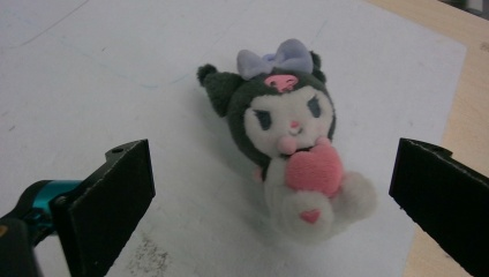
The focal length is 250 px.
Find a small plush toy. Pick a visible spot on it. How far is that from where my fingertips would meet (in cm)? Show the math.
Where the fingertips would meet: pixel (264, 152), depth: about 11.2 cm
Small plush toy: pixel (272, 99), depth: about 13.6 cm
Forward = object depth - fingertip depth = 13.6 - 11.2 = 2.4 cm
Right of the fingertips: about 0.7 cm
Down from the fingertips: about -2.7 cm
Straight-line distance = sqrt(forward^2 + right^2 + down^2) = sqrt(2.4^2 + 0.7^2 + (-2.7)^2) = 3.7 cm
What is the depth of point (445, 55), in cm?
22.7
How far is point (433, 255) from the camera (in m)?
0.156
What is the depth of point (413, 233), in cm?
15.9
